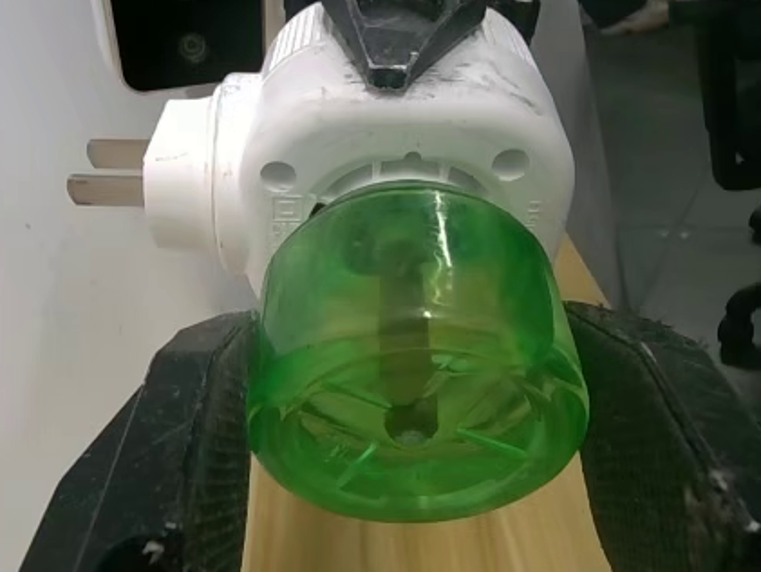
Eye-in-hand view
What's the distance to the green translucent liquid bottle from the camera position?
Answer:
Approximately 3.3 inches
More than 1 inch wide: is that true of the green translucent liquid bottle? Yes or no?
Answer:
Yes
